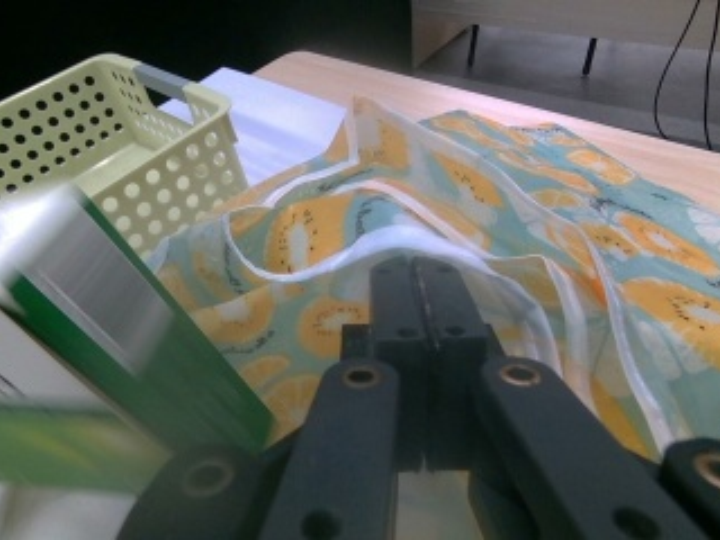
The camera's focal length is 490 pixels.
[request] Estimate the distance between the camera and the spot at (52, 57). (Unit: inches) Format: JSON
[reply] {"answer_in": 28.3}
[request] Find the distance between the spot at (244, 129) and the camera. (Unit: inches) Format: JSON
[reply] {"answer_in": 17.9}
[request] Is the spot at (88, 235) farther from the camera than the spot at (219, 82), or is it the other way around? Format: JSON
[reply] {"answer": "spot at (219, 82)"}
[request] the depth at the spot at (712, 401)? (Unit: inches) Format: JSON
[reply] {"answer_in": 6.4}
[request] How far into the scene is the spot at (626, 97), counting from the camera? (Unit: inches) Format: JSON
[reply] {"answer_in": 57.8}
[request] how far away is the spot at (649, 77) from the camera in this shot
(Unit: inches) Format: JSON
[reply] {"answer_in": 59.5}
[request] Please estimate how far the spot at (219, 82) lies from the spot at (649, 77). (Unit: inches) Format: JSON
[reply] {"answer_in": 58.9}
